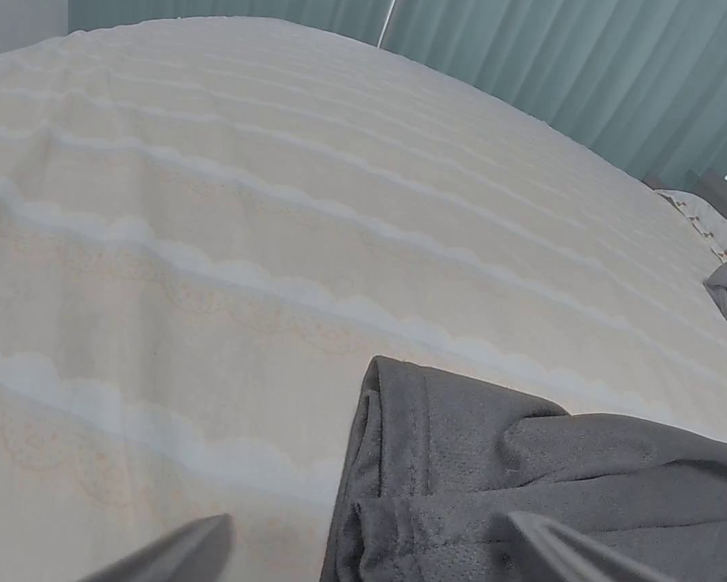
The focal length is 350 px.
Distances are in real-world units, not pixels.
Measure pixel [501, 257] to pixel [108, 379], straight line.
About 0.237 m
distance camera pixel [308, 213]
About 0.205 m
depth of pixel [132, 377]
About 0.103 m
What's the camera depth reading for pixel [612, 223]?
About 0.444 m
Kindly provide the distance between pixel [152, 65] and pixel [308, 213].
About 0.342 m
